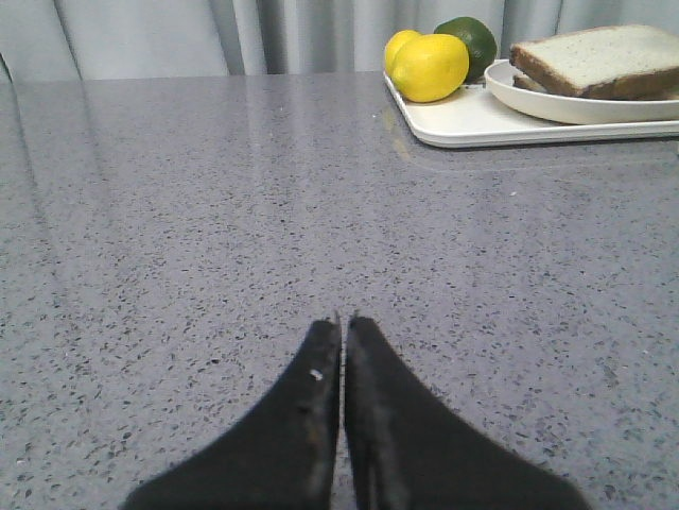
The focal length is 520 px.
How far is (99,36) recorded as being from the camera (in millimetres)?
639

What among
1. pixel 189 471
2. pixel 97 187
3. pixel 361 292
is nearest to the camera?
pixel 189 471

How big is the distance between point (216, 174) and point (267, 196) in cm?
5.8

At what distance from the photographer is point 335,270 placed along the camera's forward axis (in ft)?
0.860

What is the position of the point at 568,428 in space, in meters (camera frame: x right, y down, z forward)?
(0.075, 0.065, 0.174)

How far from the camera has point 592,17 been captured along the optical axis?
0.666 metres

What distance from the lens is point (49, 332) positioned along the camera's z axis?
0.751ft

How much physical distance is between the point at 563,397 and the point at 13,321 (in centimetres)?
23.3

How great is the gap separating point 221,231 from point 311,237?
0.180 ft

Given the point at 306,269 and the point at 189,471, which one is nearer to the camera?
the point at 189,471

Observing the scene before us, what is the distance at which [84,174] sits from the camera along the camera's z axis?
0.391 meters

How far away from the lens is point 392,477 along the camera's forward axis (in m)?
0.065

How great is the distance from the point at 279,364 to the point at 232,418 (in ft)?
0.096

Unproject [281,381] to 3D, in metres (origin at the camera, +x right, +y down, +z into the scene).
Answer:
(-0.010, 0.026, 0.090)

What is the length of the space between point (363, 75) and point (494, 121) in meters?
0.238

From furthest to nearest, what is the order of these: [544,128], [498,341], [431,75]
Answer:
1. [431,75]
2. [544,128]
3. [498,341]

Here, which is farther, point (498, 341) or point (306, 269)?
point (306, 269)

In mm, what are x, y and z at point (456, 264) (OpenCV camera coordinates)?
(58, 16, 260)

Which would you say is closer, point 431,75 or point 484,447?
point 484,447

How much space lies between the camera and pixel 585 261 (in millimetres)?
255

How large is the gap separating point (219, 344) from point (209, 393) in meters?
0.027

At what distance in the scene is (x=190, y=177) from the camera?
1.244 ft

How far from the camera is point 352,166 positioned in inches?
15.25
